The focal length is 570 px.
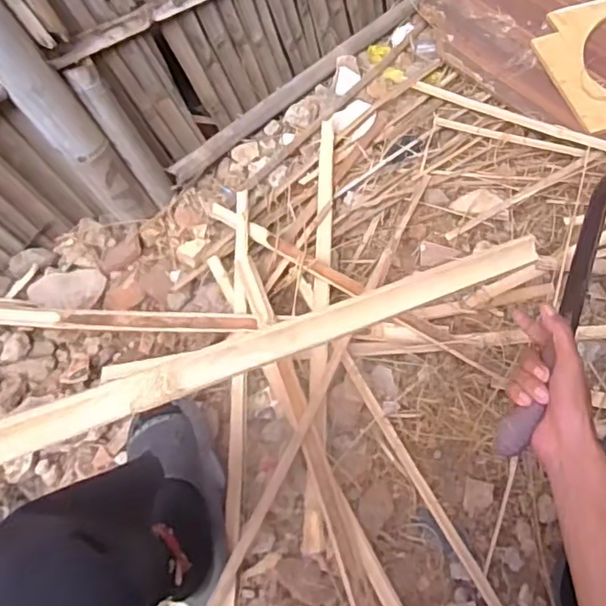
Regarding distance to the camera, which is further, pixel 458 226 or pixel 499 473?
pixel 458 226

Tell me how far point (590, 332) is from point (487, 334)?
18.1cm

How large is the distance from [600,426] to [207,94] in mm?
962

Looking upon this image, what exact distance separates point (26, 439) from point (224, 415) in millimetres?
637

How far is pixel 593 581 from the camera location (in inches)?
18.55

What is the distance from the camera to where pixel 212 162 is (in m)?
1.217

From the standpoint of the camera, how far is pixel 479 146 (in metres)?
1.107

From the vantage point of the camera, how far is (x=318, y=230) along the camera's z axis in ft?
3.604

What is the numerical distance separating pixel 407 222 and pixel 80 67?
2.046 feet

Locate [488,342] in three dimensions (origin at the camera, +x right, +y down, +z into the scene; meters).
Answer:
(0.325, 0.061, 0.973)

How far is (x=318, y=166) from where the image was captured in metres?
1.180

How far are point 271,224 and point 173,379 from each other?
746 mm

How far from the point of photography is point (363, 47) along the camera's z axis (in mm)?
1314

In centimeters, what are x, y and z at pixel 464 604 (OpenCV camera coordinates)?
(23.8, 40.1, 88.0)

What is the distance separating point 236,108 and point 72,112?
0.360 meters

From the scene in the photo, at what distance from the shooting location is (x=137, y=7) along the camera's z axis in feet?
3.142

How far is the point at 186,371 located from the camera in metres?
0.422

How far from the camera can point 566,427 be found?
1.719ft

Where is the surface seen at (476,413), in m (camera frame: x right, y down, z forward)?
(0.294, 0.170, 0.961)
